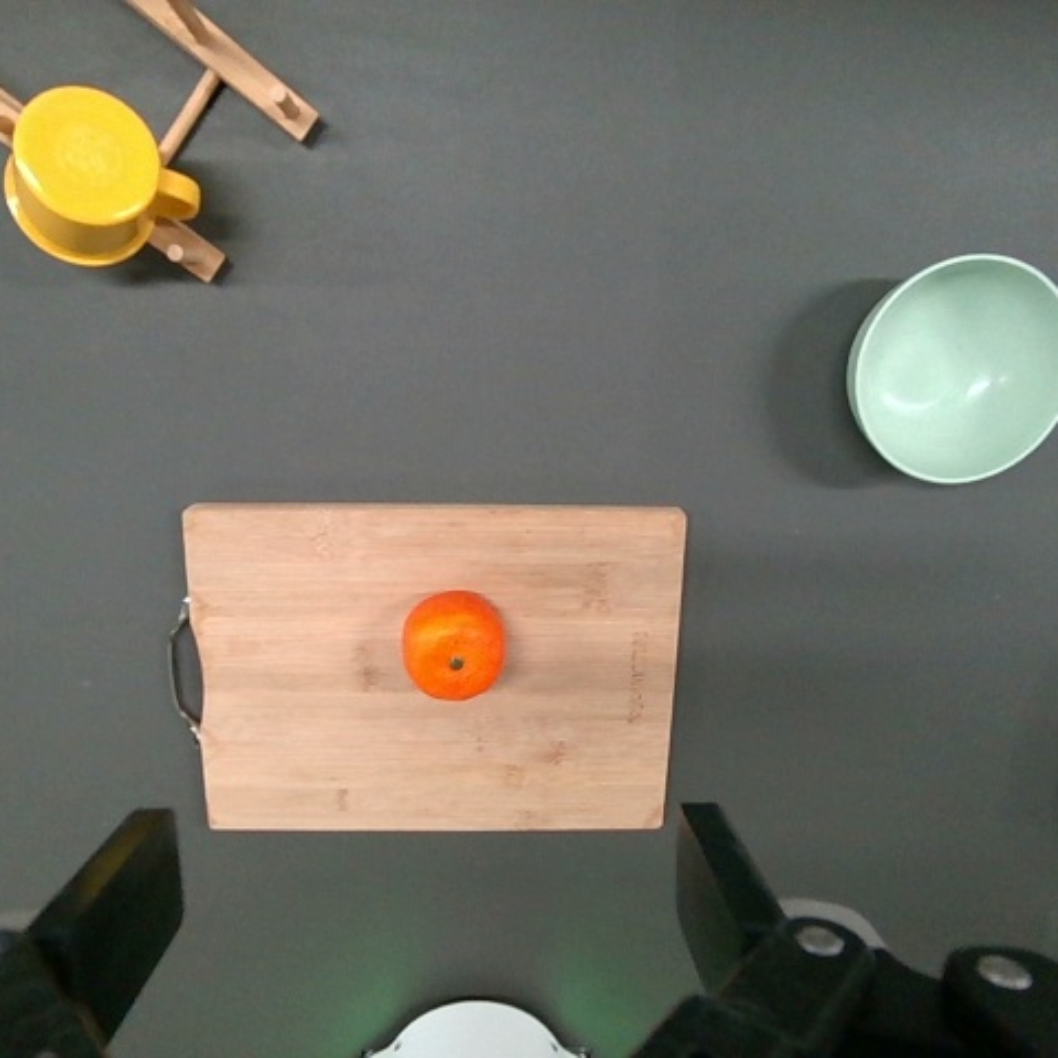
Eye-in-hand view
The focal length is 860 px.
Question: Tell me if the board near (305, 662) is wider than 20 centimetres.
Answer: yep

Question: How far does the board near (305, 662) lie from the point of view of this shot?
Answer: 23.1 inches

